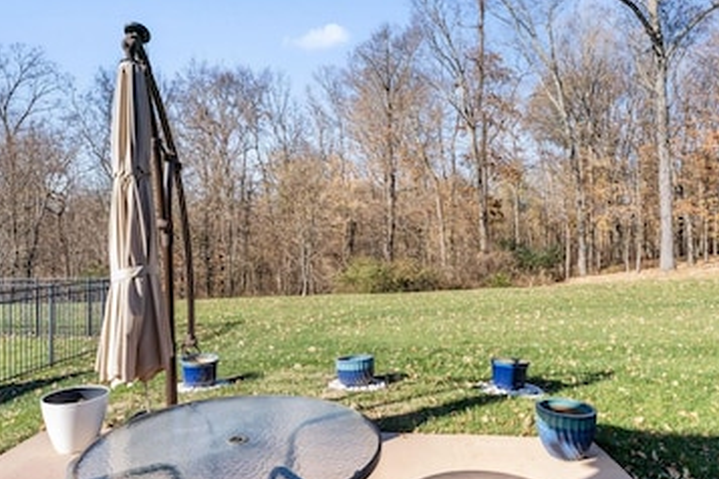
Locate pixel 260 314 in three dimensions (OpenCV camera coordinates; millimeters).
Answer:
(-1916, 1480, 11263)

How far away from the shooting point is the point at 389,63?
2134 cm

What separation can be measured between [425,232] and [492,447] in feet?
62.9

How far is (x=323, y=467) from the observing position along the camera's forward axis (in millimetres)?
1970

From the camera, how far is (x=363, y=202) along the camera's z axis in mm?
21855

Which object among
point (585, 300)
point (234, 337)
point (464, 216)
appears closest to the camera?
point (234, 337)

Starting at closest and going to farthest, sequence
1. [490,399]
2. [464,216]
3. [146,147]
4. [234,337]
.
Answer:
[146,147] → [490,399] → [234,337] → [464,216]

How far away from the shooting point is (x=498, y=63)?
21238 millimetres

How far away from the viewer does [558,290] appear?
1352 cm

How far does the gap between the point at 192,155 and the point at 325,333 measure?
13904 mm

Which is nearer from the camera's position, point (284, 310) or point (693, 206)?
point (284, 310)

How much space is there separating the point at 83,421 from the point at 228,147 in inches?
715

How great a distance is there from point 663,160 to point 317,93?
43.5 feet

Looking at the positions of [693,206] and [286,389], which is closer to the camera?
[286,389]

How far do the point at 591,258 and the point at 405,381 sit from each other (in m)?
22.6

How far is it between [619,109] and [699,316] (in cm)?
1786

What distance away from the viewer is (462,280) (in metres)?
17.1

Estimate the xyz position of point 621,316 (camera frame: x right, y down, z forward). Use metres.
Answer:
(4.45, 1.31, 9.36)

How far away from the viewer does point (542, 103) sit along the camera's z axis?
2332 cm

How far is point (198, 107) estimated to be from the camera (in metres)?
21.0

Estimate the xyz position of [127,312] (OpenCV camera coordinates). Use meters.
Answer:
(-1.13, 0.36, 2.83)

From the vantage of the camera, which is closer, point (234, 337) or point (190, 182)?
point (234, 337)

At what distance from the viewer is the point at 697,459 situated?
3.63 m
